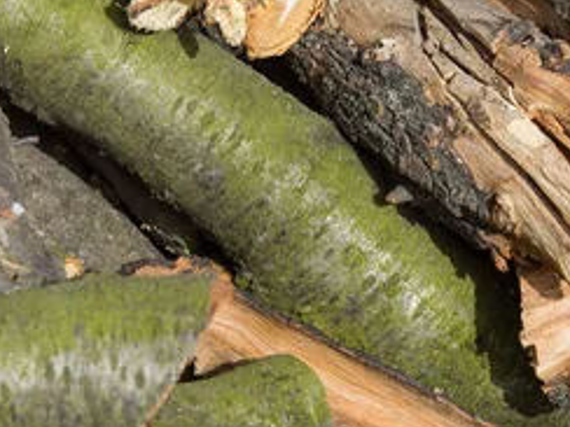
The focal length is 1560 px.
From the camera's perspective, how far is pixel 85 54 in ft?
11.2

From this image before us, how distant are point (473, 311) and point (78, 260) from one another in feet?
2.98

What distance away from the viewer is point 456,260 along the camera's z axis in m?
3.60

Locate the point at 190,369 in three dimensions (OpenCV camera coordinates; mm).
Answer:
(-210, 347, 3465)

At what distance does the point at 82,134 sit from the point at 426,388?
38.0 inches

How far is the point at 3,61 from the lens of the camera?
342 centimetres

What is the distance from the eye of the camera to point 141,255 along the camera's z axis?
355cm

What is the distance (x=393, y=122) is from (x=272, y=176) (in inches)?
11.6

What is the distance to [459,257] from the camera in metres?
3.61

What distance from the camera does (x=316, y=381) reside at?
10.9ft

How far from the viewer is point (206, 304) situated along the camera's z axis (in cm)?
276

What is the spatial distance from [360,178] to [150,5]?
2.08 ft

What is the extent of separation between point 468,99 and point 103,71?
0.80 m

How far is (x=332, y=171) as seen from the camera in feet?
11.5

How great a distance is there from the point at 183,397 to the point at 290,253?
49 centimetres

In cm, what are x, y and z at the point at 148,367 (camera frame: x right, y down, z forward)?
(-23, 26, 267)

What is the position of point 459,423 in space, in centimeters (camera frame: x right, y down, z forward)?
(39, 47, 352)

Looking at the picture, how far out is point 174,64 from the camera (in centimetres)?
346
